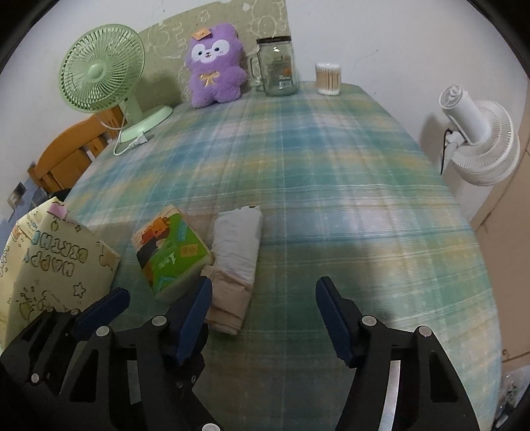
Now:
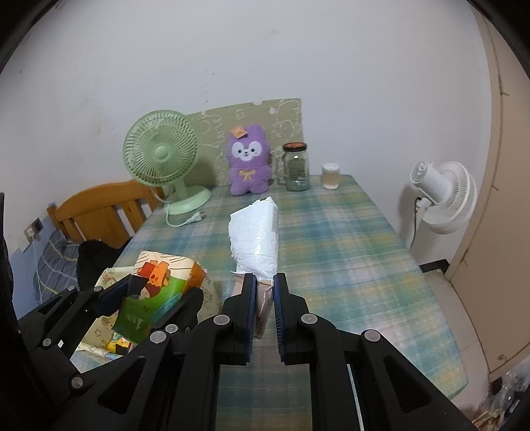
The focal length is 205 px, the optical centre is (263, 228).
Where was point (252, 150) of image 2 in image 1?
[217, 49]
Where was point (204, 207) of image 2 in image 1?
[157, 127]
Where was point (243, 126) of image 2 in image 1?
[208, 27]
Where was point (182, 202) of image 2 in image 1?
[135, 125]
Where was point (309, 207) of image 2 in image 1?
[293, 112]
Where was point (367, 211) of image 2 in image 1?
[381, 122]
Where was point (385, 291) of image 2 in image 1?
[416, 263]
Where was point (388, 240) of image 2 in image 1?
[417, 167]
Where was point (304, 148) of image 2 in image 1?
[287, 38]
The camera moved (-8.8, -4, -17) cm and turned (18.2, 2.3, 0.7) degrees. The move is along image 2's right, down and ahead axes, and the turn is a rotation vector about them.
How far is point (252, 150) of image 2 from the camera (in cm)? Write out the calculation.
Same point in image 1: (217, 49)
Lens distortion: too large to triangulate
Estimated depth ≈ 58.1 cm
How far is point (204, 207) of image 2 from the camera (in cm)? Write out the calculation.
Same point in image 1: (157, 127)
Lens distortion: too large to triangulate
Estimated depth ≈ 60.7 cm
